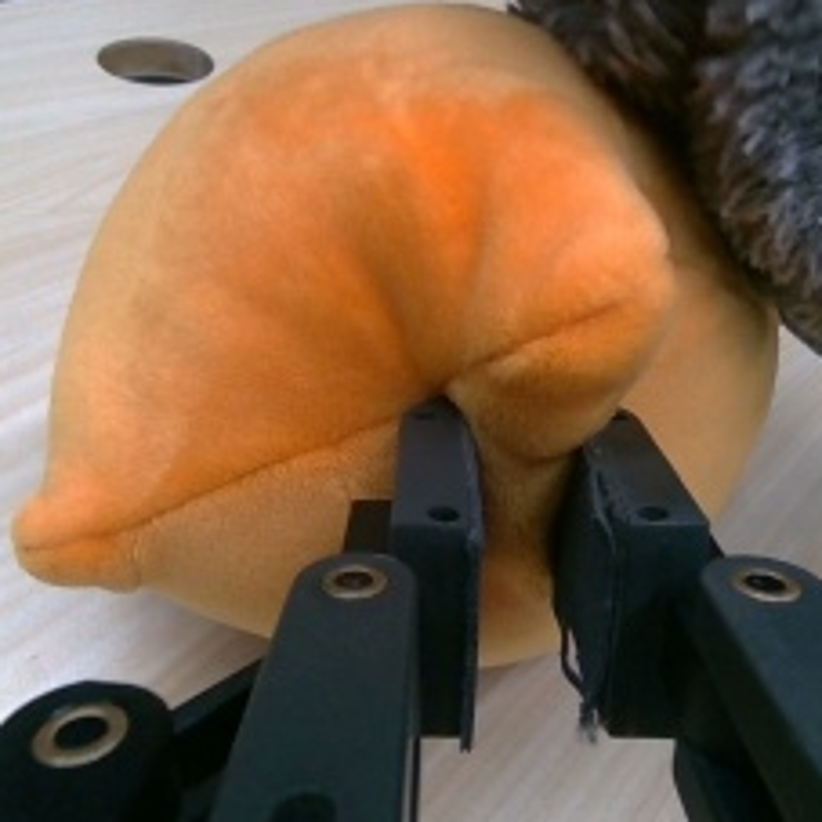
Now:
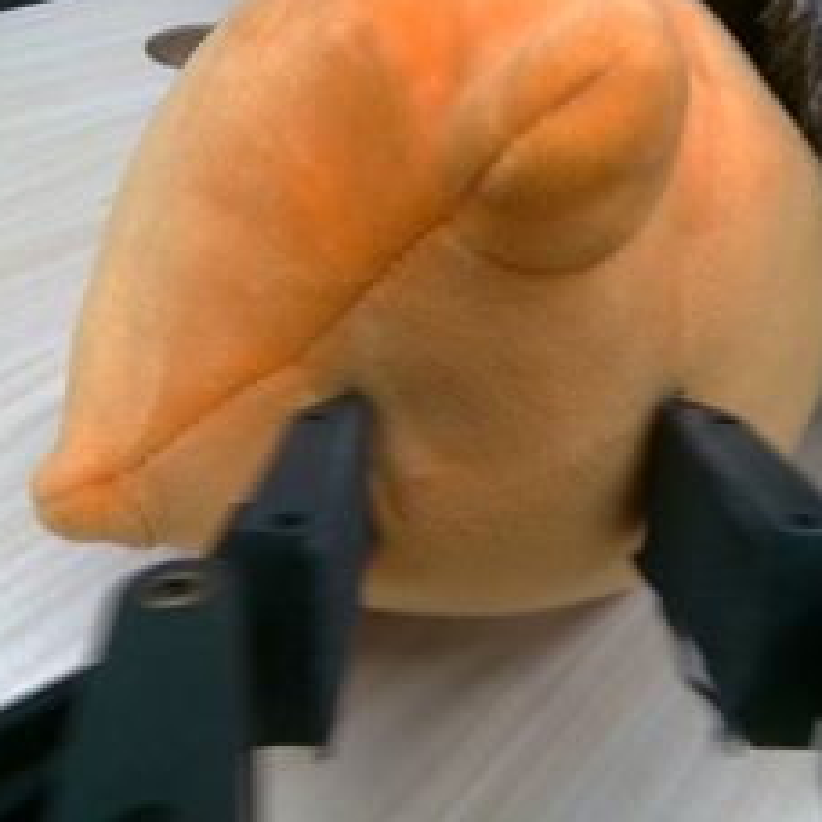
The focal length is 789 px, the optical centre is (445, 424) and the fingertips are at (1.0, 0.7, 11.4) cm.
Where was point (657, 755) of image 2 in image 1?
[568, 766]
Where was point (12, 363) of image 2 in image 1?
out of view
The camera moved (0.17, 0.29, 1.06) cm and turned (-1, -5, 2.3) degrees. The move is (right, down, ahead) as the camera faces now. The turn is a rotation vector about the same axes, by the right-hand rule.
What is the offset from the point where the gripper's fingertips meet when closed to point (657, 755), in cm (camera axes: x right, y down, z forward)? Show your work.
Same point in image 1: (568, 766)
Lens distortion: small
With the camera's turn undone = (568, 766) rotated by (1, 5, -2.3) degrees = (652, 749)
Disparity in y = 749 − 755 = -6 px, too small to triangulate
Depth ≈ 15.1 cm
Right of the camera = (x − centre x) × depth ÷ focal length = (657 − 445) × 15.1 ÷ 789 = 4.1 cm
Down from the camera = (y − centre y) × depth ÷ focal length = (755 − 424) × 15.1 ÷ 789 = 6.3 cm
From the fingertips = (right, down, depth) − fingertips = (4.1, 6.3, 15.1) − (1.0, 0.7, 11.4) = (3.1, 5.6, 3.7) cm
Between the fingers? no
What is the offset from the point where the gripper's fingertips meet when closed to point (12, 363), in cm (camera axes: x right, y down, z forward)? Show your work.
Same point in image 1: out of view, so can't triangulate
Depth ≈ 20.6 cm
Right of the camera = (x − centre x) × depth ÷ focal length = (12 − 445) × 20.6 ÷ 789 = -11.3 cm
Down from the camera = (y − centre y) × depth ÷ focal length = (363 − 424) × 20.6 ÷ 789 = -1.6 cm
From the fingertips = (right, down, depth) − fingertips = (-11.3, -1.6, 20.6) − (1.0, 0.7, 11.4) = (-12.3, -2.3, 9.2) cm
Between the fingers? no
